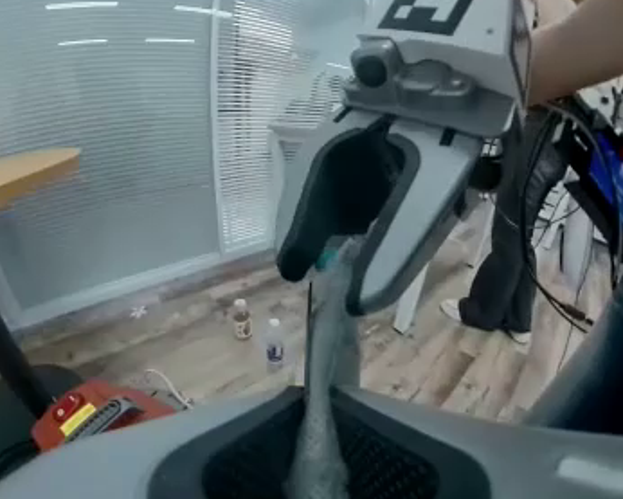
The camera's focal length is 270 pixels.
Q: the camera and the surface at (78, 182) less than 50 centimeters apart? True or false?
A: false
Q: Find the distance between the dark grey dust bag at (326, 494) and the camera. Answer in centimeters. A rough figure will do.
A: The camera is 7 centimeters from the dark grey dust bag at (326, 494).
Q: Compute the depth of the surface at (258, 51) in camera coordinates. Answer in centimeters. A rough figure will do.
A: It's roughly 118 centimeters from the lens.
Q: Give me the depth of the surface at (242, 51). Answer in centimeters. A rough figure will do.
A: Looks like 113 centimeters.
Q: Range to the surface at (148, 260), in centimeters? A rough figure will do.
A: It's 124 centimeters away.
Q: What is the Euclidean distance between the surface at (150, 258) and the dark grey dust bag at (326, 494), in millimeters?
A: It's about 1419 millimeters.
